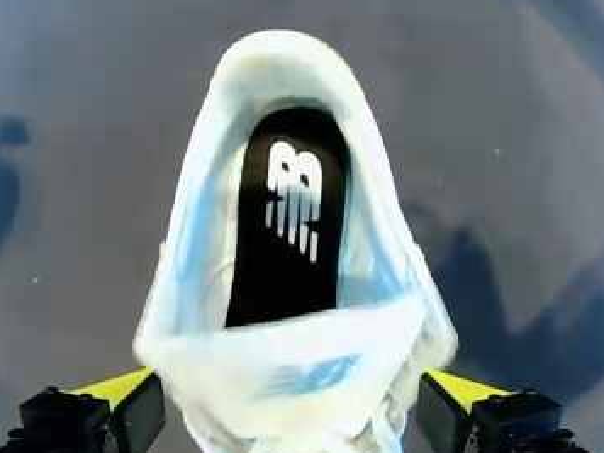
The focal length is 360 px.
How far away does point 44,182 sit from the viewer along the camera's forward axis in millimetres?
226

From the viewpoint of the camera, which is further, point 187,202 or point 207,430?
point 187,202

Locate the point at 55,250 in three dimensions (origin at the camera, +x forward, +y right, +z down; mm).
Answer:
(221, -183, 16)

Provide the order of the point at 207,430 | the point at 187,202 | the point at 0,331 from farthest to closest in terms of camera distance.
the point at 0,331 > the point at 187,202 > the point at 207,430

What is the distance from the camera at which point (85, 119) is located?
0.230 meters

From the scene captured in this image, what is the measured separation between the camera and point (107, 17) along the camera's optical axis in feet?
0.781

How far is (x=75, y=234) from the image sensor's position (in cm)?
22.2

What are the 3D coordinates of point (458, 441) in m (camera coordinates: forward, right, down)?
(0.072, 0.040, 0.053)

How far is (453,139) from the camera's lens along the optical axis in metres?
0.227

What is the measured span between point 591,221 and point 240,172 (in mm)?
271

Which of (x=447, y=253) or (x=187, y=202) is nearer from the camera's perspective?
(x=187, y=202)

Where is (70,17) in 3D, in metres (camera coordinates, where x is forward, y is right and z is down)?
(0.240, -0.212, -0.197)

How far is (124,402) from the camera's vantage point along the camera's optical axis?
7.4 centimetres

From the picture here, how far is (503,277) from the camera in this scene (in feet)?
0.716

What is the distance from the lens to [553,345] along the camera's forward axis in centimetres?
21.3

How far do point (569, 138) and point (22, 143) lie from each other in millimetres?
452

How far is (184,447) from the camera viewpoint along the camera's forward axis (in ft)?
0.683

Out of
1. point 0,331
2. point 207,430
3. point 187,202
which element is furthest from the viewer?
point 0,331

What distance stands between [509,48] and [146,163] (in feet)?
0.974

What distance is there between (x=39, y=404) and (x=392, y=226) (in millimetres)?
128

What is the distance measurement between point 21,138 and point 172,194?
163 millimetres

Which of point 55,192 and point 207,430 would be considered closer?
point 207,430

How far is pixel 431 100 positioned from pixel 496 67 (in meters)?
0.073
